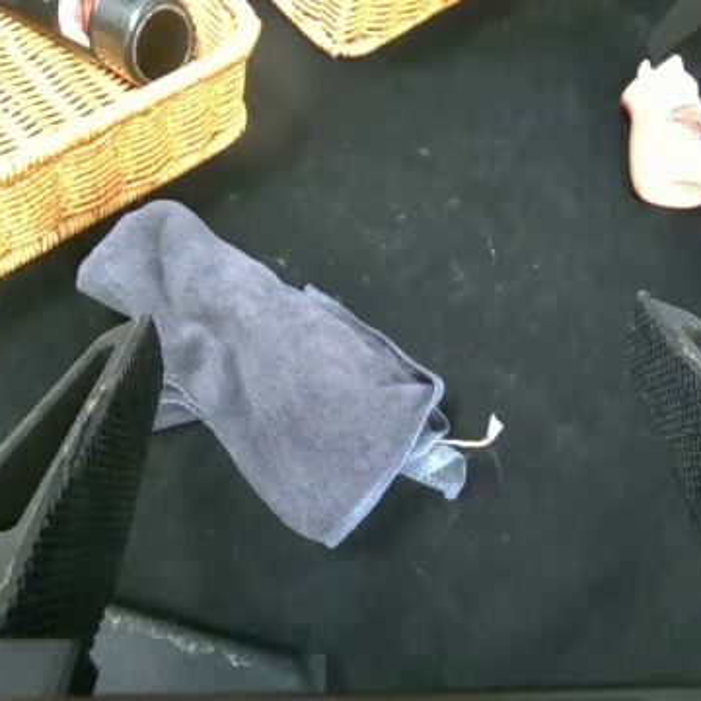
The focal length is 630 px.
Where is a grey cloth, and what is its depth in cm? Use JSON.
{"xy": [277, 380], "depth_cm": 26.3}
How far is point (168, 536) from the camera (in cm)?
26.9
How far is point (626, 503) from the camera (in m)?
0.314
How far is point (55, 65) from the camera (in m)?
0.346
